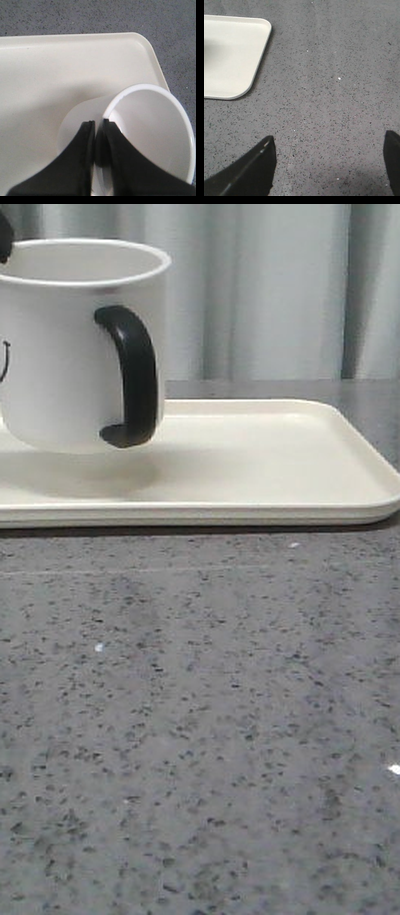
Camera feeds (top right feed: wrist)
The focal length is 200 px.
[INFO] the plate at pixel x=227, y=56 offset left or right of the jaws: left 8.1 in
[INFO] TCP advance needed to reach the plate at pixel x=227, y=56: 12.0 in
